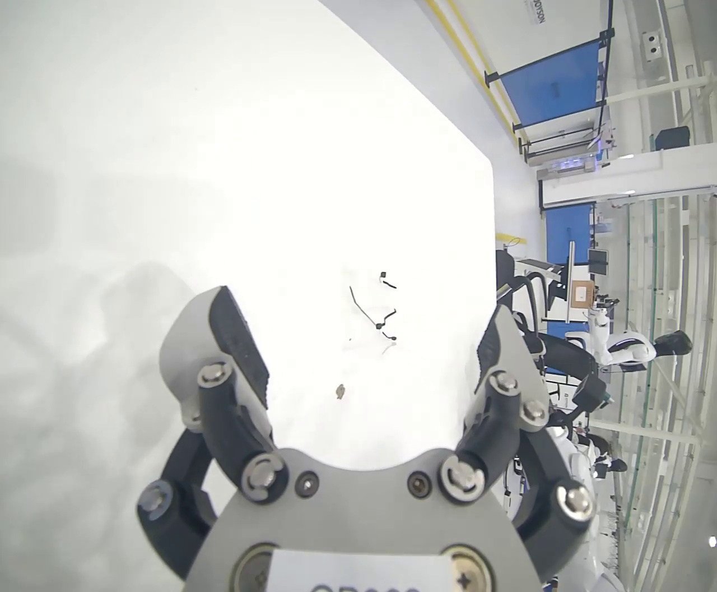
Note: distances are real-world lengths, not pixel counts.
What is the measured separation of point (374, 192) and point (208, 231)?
18.3 centimetres

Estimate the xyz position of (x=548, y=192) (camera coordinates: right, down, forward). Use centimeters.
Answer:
(377.1, -213.4, 536.0)

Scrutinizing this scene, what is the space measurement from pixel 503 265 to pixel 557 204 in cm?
537.1

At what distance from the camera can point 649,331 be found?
4369mm

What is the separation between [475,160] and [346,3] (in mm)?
1323

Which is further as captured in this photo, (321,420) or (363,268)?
(363,268)

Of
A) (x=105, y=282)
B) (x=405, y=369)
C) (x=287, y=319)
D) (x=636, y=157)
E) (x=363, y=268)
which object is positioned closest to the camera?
(x=105, y=282)

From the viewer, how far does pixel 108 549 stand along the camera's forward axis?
0.114 meters

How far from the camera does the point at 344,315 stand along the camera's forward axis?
257 millimetres

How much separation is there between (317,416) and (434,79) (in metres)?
2.478

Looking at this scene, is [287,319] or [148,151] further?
[287,319]

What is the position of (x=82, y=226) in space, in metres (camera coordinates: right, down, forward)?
(-0.132, -0.032, 0.116)

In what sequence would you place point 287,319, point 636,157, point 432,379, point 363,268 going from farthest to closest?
point 636,157, point 432,379, point 363,268, point 287,319

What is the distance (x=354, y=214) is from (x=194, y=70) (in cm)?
15.8

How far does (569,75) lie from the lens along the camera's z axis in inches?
105.38

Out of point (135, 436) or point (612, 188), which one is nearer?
point (135, 436)

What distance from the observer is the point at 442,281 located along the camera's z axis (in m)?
0.434

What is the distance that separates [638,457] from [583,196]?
477.8 centimetres

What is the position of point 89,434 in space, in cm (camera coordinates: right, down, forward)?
(-12.9, 6.5, 11.6)

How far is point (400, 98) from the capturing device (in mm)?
324

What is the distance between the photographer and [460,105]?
91.19 inches

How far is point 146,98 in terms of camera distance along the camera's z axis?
13.2 centimetres

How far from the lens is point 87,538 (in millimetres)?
109
